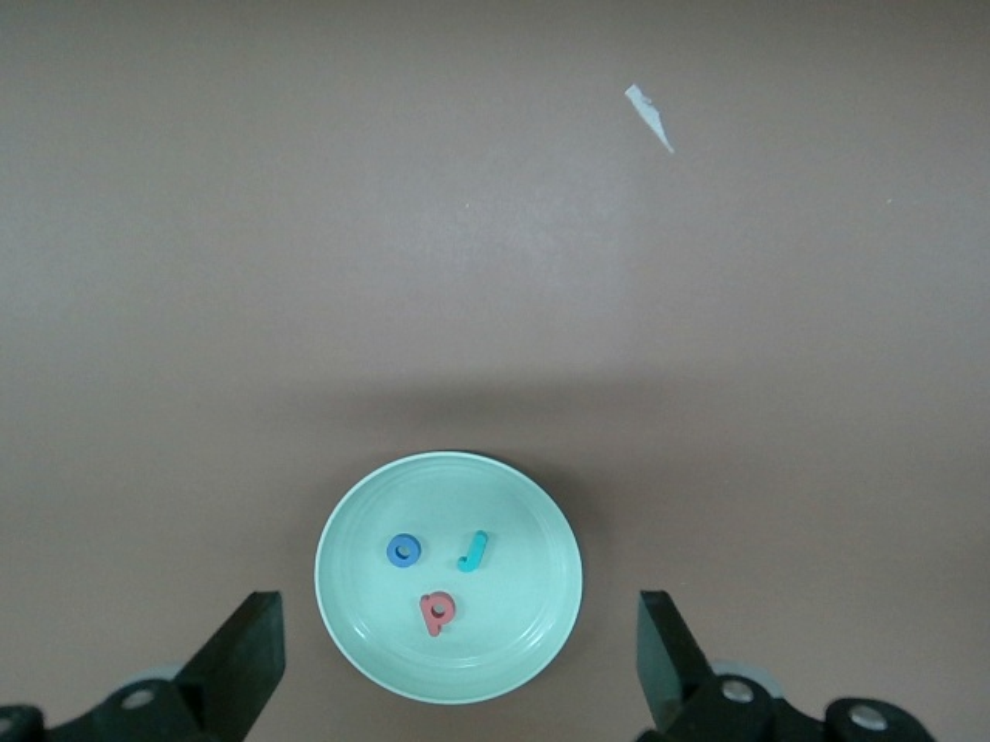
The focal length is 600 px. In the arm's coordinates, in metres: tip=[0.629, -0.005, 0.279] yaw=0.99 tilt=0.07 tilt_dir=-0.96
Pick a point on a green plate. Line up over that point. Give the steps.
Green plate: pixel (517, 603)
Spot straight below the gripper: (496, 400)
Error right in the image ≈ 0.013 m
Error up in the image ≈ -0.158 m
Image right, in the arm's axes = (cos(yaw), sin(yaw)) = (cos(0.99), sin(0.99)) = (0.549, 0.836)
Image up, in the arm's axes = (-sin(yaw), cos(yaw)) = (-0.836, 0.549)
Move = error right · image right + error up · image up = 0.013 · (0.549, 0.836) + (-0.158) · (-0.836, 0.549) = (0.139, -0.076) m
Target = tip + move = (0.629, -0.005) + (0.139, -0.076) = (0.768, -0.081) m
Distance to move = √(0.139² + (-0.076)²) = 0.158 m
Already lined up (within 0.02 m)? 0.158 ≥ 0.02, so no
